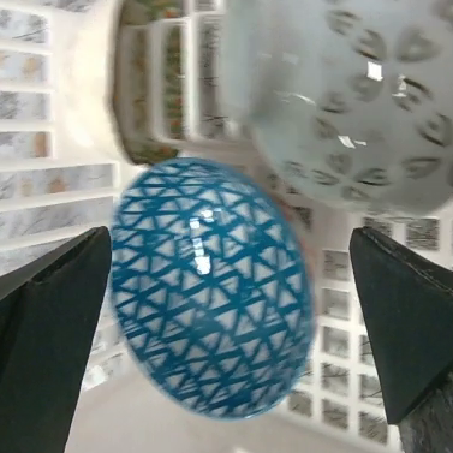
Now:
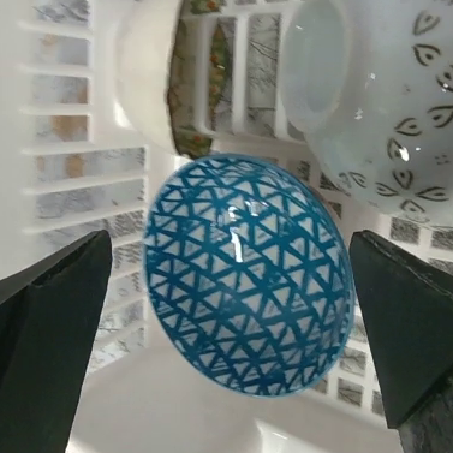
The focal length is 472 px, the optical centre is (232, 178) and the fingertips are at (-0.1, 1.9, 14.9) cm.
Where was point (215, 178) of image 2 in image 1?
[176, 187]
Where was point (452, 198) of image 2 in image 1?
[395, 182]
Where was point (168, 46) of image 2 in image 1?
[108, 49]
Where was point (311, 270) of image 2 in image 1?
[282, 281]
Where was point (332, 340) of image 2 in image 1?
[297, 352]
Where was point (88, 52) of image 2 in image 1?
[47, 67]
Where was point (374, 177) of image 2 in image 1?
[310, 164]
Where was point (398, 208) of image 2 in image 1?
[342, 198]
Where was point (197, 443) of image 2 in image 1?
out of view
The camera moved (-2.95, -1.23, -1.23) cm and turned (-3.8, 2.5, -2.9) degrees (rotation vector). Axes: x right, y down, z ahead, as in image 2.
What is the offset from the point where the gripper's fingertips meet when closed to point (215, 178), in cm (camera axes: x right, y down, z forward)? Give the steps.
Match in image 1: (176, 187)
Lens distortion: small
Without the rotation = (176, 187) rotated by (3.8, -2.5, 2.9) degrees = (155, 152)
Shift in x = 155 - 215 = -60 px
Pixels from centre = 155 - 232 = -77 px
Depth = (focal length · move right - pixels from centre · move ahead) / shift = (472 · (-2.95) - (-77) · (-1.23)) / (-60) = (-1392.4 - 94.71) / (-60) = -1487.11 / (-60) = 24.8 cm
Right of the camera = (x - centre x) · depth / focal length = (215 - 232) · 24.8 / 472 = -0.9 cm
Down from the camera = (y - centre y) · depth / focal length = (178 - 178) · 24.8 / 472 = 0.0 cm
Offset = (right, down, depth) - fingertips = (-0.9, 0.0, 24.8) - (-0.1, 1.9, 14.9) = (-0.8, -1.9, 9.9) cm
Would closing now pinch that exact spot? no
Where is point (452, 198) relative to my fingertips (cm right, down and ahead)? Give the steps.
Match in image 1: (395, 182)
Lens distortion: small
Without the rotation = (395, 182) rotated by (3.8, -2.5, 2.9) degrees = (373, 158)
Shift in x = 373 - 452 = -79 px
Pixels from centre = 373 - 232 = 141 px
Depth = (focal length · move right - pixels from centre · move ahead) / shift = (472 · (-2.95) - 141 · (-1.23)) / (-79) = (-1392.4 - (-173.43)) / (-79) = -1218.97 / (-79) = 15.4 cm
Right of the camera = (x - centre x) · depth / focal length = (452 - 232) · 15.4 / 472 = 7.2 cm
Down from the camera = (y - centre y) · depth / focal length = (198 - 178) · 15.4 / 472 = 0.7 cm
Offset = (right, down, depth) - fingertips = (7.2, 0.7, 15.4) - (-0.1, 1.9, 14.9) = (7.3, -1.2, 0.5) cm
Would closing now pinch that exact spot? no
